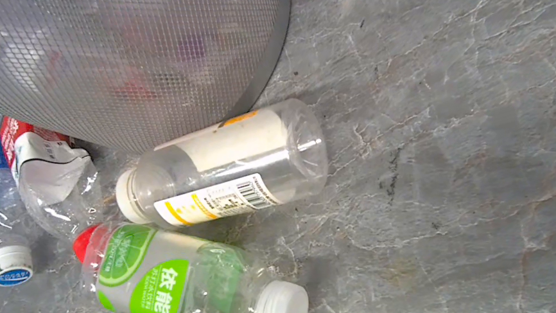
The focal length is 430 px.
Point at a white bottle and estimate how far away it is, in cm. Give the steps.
Location: (247, 165)
Opposite edges: (207, 128), (234, 215)
Apparent size = √((234 − 207)² + (215 − 128)²) = 91 px
Real size ≈ 5.5 cm
Depth = focal length × real size ÷ apparent size = 430 × 5.5 ÷ 91 = 26.0 cm
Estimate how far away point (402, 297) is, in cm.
25.8
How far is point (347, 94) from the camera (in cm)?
30.0
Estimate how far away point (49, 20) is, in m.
0.20
